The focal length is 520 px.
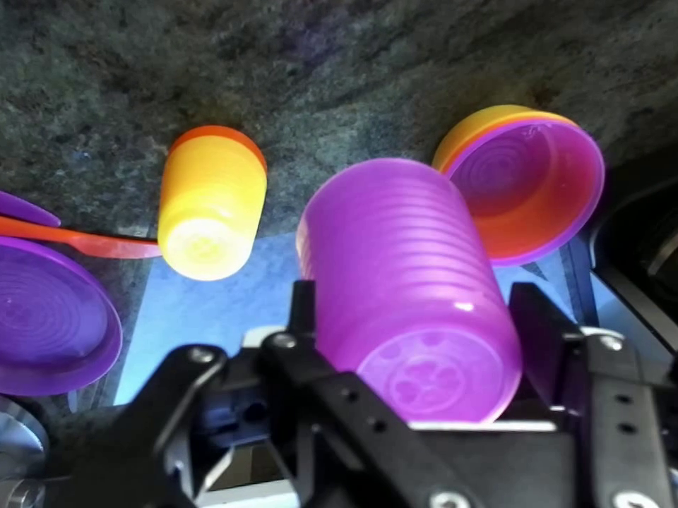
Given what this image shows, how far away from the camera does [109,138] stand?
372 millimetres

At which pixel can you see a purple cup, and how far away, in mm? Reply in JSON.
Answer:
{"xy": [405, 233], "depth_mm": 165}

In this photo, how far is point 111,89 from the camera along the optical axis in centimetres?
35.1

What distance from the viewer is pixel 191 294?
0.468 meters

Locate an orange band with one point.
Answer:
[221, 132]

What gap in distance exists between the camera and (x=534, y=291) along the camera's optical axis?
0.510 feet

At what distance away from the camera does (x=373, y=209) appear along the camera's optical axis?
17.6 cm

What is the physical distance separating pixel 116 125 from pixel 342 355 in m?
0.300

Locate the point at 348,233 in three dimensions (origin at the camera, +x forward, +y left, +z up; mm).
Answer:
(172, -3, 7)

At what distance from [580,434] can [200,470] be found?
75 mm

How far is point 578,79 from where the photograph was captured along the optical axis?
15.33 inches

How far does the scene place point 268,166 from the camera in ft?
1.315

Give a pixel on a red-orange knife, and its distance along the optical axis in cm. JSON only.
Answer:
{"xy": [23, 227], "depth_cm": 40.1}

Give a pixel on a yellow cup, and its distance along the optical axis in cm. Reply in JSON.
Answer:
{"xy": [213, 198], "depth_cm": 31.2}

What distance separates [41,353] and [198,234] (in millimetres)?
287

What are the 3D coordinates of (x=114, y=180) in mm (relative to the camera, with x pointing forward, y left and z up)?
(391, 173, 57)

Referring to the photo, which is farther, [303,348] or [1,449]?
[1,449]

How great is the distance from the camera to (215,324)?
0.494 metres

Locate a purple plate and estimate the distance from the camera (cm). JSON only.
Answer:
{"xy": [5, 311], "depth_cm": 44.9}

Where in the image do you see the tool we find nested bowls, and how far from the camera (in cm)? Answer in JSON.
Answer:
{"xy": [524, 183], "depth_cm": 42.1}

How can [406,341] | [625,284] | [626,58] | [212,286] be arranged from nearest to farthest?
[406,341], [626,58], [625,284], [212,286]

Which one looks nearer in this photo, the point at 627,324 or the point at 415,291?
the point at 415,291

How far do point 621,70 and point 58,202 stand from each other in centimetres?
43.6
